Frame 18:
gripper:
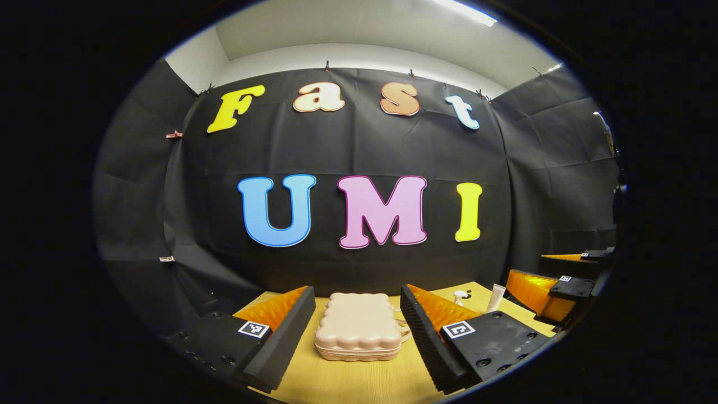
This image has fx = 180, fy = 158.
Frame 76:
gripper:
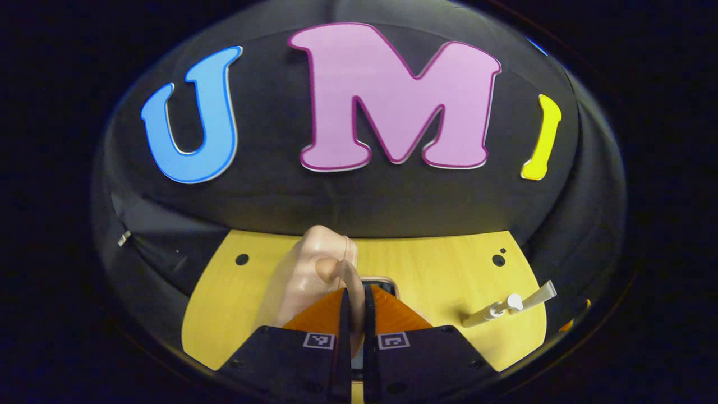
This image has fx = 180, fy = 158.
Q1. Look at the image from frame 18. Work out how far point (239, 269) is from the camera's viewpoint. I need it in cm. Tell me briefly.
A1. It's about 67.8 cm away.

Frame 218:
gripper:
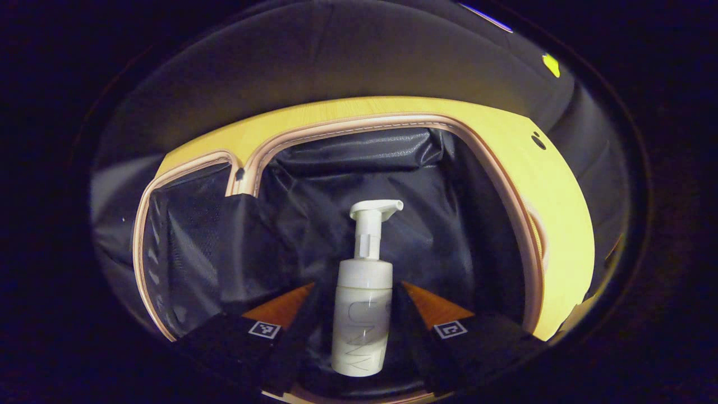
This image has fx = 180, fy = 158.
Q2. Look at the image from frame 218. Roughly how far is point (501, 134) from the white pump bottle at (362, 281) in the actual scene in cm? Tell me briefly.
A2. About 41.4 cm, straight-line.

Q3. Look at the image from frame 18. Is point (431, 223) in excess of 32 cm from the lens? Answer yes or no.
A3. yes

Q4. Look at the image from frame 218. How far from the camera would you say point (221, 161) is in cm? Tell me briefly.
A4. Depth: 16.6 cm.

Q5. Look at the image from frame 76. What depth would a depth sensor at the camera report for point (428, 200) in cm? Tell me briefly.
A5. Depth: 40.1 cm.

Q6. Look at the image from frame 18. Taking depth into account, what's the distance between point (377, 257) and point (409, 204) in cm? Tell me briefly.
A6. Estimated: 27.7 cm.

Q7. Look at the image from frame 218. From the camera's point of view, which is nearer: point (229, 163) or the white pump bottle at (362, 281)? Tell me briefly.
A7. The white pump bottle at (362, 281) sits closer.

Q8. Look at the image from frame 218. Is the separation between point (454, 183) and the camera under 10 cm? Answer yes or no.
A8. no

